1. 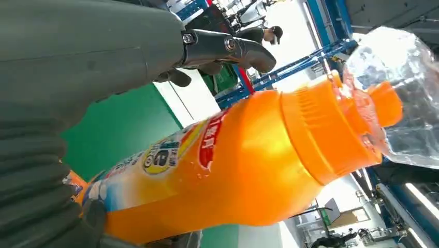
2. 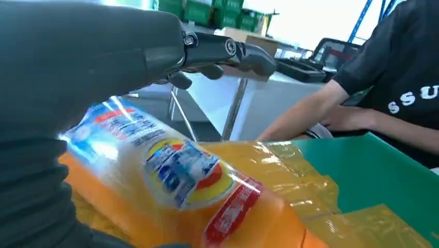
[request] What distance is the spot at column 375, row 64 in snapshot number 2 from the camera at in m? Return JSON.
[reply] {"value_m": 0.567}
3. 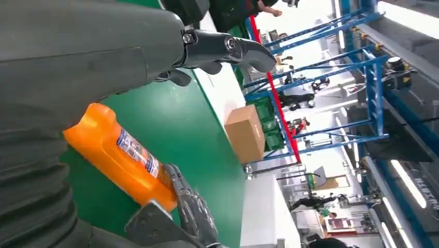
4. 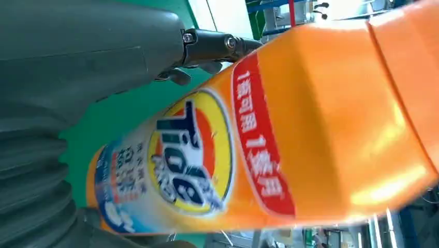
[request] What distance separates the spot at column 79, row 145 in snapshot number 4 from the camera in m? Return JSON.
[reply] {"value_m": 0.382}
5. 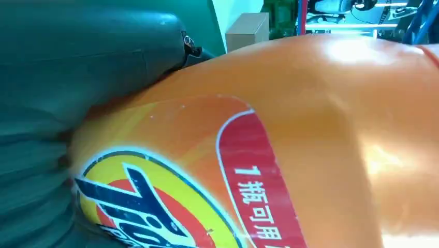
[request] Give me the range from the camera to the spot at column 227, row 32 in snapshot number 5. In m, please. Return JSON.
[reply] {"value_m": 0.871}
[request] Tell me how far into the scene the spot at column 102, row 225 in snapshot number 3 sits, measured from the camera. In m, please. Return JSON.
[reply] {"value_m": 0.345}
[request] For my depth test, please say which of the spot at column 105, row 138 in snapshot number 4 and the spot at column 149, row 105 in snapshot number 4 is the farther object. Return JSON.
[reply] {"value": "spot at column 149, row 105 in snapshot number 4"}
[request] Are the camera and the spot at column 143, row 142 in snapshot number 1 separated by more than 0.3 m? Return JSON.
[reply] {"value": true}
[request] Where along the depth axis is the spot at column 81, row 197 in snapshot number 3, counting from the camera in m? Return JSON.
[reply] {"value_m": 0.326}
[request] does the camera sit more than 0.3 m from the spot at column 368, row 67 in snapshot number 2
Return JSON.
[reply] {"value": true}
